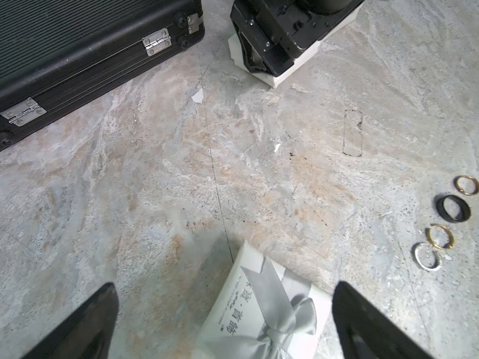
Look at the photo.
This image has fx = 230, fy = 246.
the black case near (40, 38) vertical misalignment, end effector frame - 8 centimetres up.
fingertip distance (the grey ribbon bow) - 9 centimetres.
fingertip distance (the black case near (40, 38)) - 31 centimetres.
